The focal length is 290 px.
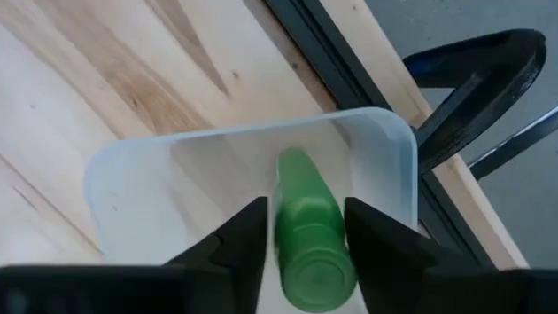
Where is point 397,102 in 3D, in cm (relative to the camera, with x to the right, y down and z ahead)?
(6.8, -3.2, 16.6)

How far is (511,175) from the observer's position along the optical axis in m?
1.095

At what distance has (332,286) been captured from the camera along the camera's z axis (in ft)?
0.266

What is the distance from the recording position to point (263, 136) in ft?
0.559

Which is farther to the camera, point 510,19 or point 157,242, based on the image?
point 510,19

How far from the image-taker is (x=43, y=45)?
156 mm

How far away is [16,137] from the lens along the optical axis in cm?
16.6

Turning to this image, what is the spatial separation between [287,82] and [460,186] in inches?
5.09

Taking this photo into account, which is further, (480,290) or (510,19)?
(510,19)

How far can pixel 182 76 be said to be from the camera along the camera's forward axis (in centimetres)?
16.1

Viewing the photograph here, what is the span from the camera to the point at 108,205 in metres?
0.175

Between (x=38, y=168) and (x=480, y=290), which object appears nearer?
(x=480, y=290)

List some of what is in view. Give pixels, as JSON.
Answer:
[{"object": "clear tub", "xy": [173, 189]}]

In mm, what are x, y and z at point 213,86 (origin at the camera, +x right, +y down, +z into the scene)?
(-37, -40, 162)

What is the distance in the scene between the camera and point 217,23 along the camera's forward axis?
15.6 centimetres

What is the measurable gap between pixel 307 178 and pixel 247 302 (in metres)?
0.056

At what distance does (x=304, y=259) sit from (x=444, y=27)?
108.9 cm

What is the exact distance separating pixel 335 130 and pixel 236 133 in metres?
0.058
